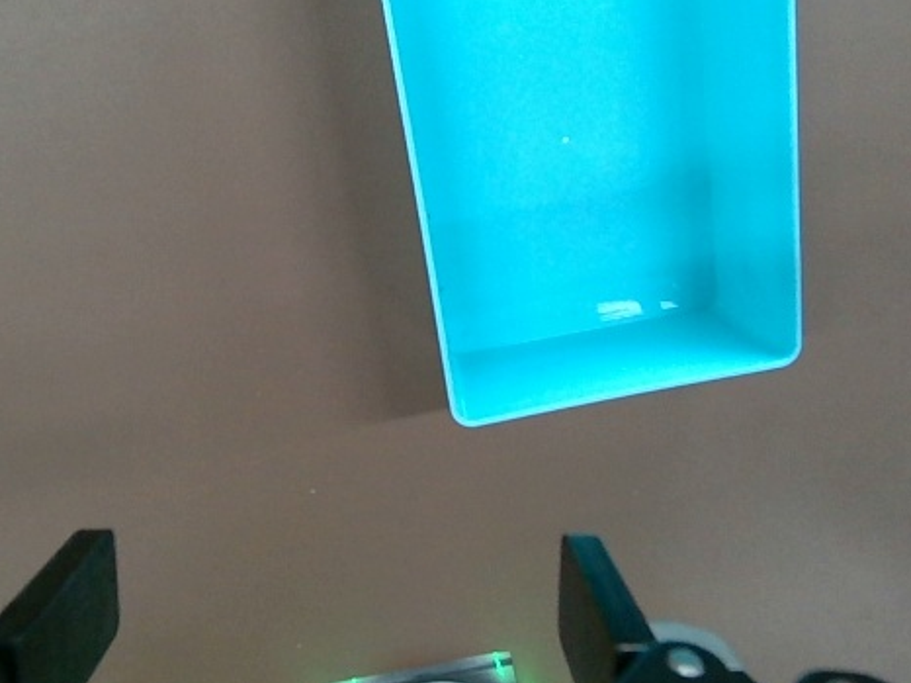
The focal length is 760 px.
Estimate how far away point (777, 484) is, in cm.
63.8
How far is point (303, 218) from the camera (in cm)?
55.8
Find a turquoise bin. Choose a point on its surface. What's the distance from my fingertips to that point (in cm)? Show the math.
Where the fingertips would meet: pixel (346, 552), depth ≈ 16.4 cm
Turquoise bin: pixel (593, 28), depth ≈ 53.6 cm
Ahead = object depth - fingertip depth = 53.6 - 16.4 = 37.2 cm
Right of the fingertips ≈ 15.1 cm
Down from the fingertips ≈ -23.6 cm
Total distance = √(ahead² + right² + down²) = √(37.2² + 15.1² + (-23.6)²) = 46.6 cm
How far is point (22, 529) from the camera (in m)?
0.61
